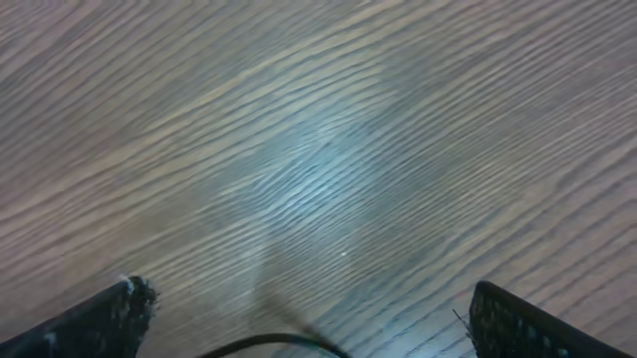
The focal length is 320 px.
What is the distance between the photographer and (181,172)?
0.219m

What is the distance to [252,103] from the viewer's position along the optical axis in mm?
221

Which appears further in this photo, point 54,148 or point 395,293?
point 54,148

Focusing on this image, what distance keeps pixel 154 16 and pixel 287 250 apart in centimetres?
19.6

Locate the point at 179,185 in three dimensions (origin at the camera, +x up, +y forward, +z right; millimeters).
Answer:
(-6, 218, -92)

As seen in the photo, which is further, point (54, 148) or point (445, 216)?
point (54, 148)

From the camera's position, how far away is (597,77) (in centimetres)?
20.2

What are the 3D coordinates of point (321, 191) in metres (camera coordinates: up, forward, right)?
(-0.009, 0.209, 0.004)

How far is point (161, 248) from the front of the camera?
214 millimetres

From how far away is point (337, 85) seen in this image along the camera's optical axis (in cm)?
21.7

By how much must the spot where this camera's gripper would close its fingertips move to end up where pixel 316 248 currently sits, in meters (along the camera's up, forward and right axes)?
(-0.010, 0.110, 0.000)

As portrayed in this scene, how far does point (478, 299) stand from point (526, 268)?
0.422ft

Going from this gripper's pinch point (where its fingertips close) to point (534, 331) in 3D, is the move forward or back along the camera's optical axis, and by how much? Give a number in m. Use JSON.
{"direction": "back", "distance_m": 0.025}

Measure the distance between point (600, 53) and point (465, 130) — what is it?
99 millimetres

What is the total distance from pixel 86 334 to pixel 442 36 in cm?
23.6

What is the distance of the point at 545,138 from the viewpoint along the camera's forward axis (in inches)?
7.89

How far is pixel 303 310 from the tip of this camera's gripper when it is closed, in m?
0.117

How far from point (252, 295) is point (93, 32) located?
0.742 ft

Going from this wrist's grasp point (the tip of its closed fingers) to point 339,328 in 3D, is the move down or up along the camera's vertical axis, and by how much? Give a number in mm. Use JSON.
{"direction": "down", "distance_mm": 58}

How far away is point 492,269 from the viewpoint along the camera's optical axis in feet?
0.636

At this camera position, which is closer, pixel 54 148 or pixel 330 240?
pixel 330 240

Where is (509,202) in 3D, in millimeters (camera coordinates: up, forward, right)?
(-15, 198, 119)

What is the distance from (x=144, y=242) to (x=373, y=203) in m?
0.154

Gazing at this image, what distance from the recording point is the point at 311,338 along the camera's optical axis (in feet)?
0.651

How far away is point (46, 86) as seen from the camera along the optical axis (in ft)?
0.780
